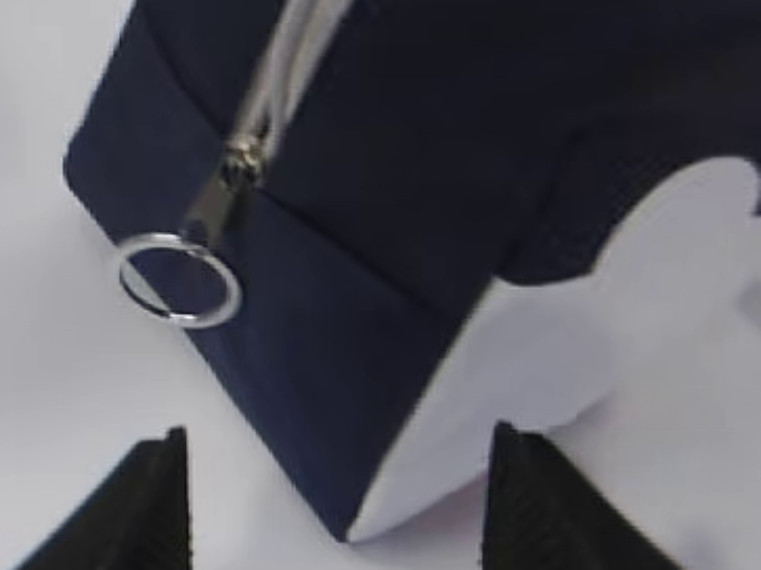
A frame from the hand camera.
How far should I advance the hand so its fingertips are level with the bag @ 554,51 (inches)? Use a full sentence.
Looking down the gripper's axis, the fingertips are behind the bag @ 554,51 by 2.0 inches.

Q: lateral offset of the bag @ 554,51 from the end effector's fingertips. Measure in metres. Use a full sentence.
The left-right offset of the bag @ 554,51 with respect to the end effector is 0.033 metres right.

